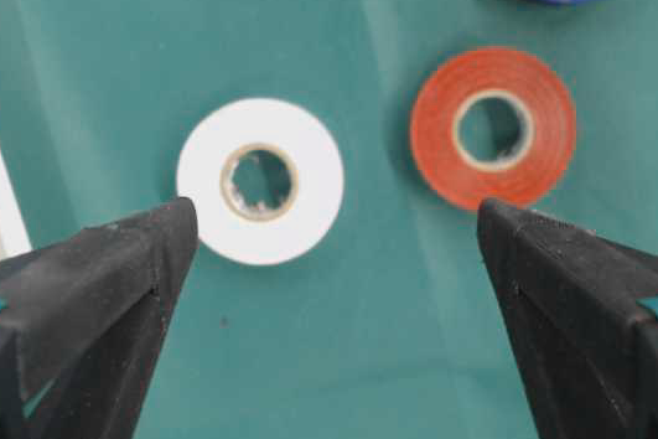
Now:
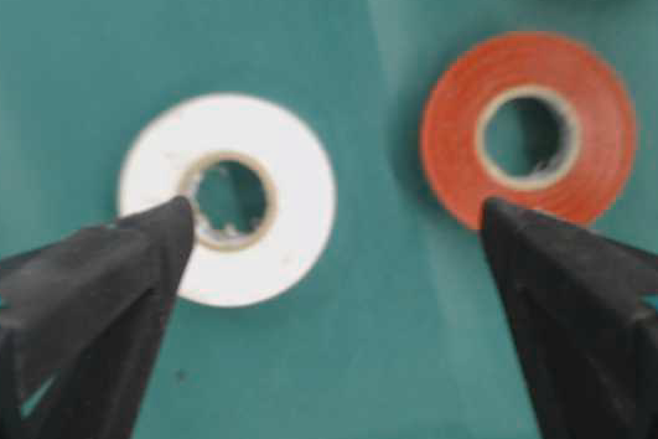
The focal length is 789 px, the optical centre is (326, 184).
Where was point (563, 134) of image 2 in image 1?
[520, 127]
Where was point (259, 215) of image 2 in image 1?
[285, 193]
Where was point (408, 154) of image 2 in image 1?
[400, 144]
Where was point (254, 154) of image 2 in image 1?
[280, 145]
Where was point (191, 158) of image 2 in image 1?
[230, 149]
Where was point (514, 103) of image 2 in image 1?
[482, 103]
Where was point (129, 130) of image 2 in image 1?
[179, 127]
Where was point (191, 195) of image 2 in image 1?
[230, 178]
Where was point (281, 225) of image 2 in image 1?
[301, 200]
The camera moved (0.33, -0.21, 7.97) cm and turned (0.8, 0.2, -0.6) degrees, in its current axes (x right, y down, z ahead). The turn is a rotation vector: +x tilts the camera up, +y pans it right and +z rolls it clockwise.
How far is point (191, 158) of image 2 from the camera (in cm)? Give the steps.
Same point in image 1: (230, 149)
Lens distortion: small
Without the rotation = (230, 149) rotated by (-0.8, -0.2, 0.6) degrees = (228, 159)
Parallax in x = 228 - 191 = 37 px
Pixels from centre = 228 - 326 = -98 px
Depth = (focal length * move right - pixels from centre * move ahead) / parallax = (789 * 0.33 - (-98) * 7.97) / 37 = (260.37 - (-781.06)) / 37 = 1041.43 / 37 = 28.1 cm
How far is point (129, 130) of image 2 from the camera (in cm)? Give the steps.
Same point in image 1: (179, 127)
Lens distortion: small
Without the rotation = (179, 127) rotated by (-0.8, -0.2, 0.6) degrees = (177, 136)
Parallax in x = 177 - 129 = 48 px
Pixels from centre = 177 - 326 = -149 px
Depth = (focal length * move right - pixels from centre * move ahead) / parallax = (789 * 0.33 - (-149) * 7.97) / 48 = (260.37 - (-1187.53)) / 48 = 1447.9 / 48 = 30.2 cm
